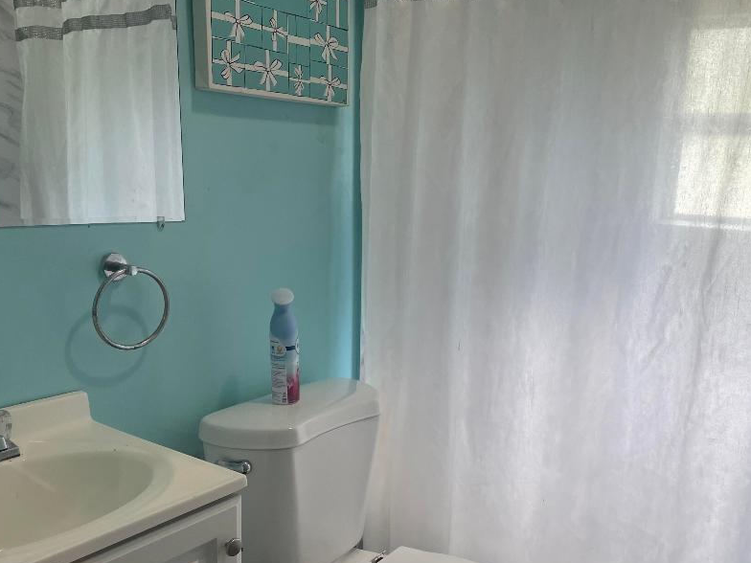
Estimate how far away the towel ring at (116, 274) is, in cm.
126.3
